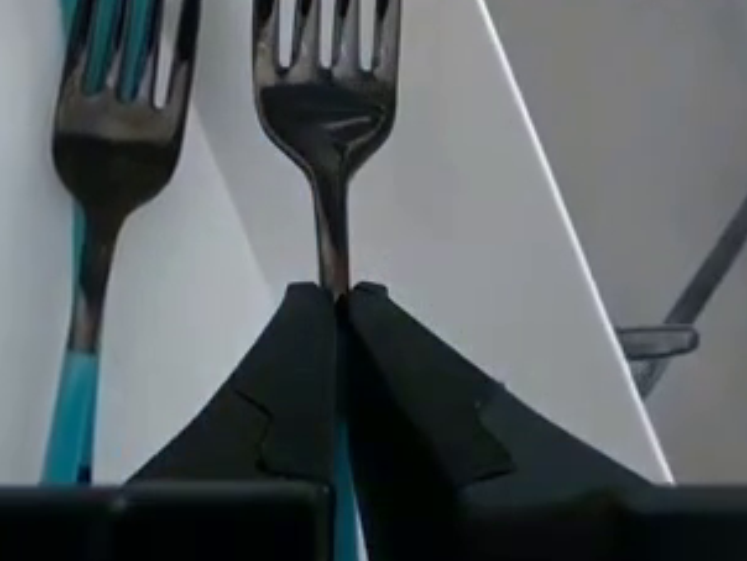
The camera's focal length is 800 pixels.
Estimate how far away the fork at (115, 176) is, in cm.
15.9
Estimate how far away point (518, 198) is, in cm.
13.3
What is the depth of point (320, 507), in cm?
3.5
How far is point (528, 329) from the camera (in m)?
0.137
